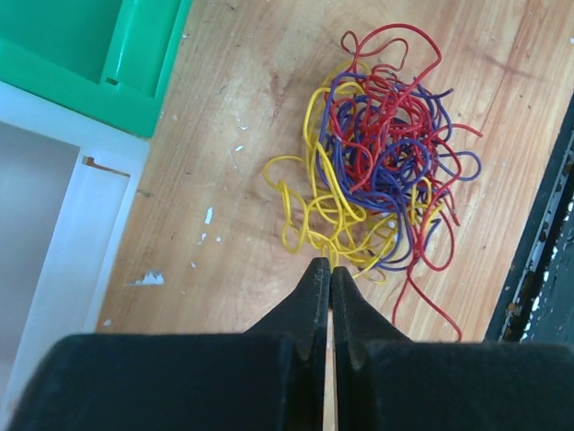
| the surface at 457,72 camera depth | 24.6 cm. |
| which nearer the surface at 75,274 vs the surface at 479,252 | The surface at 75,274. |
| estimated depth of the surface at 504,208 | 26.7 cm. |
